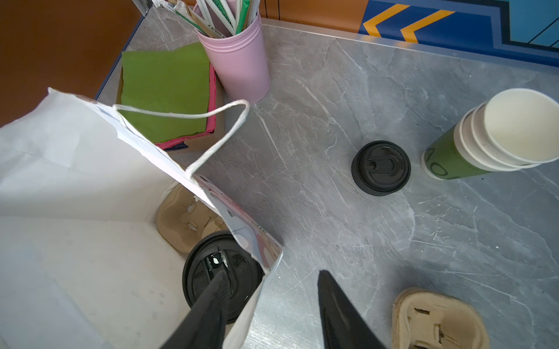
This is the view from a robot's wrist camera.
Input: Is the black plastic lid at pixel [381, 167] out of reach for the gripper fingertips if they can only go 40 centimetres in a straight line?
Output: no
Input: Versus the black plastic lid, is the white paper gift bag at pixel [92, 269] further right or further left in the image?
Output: left
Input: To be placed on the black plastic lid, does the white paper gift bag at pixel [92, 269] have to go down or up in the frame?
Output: up
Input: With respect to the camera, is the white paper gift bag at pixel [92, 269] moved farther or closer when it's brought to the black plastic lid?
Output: farther
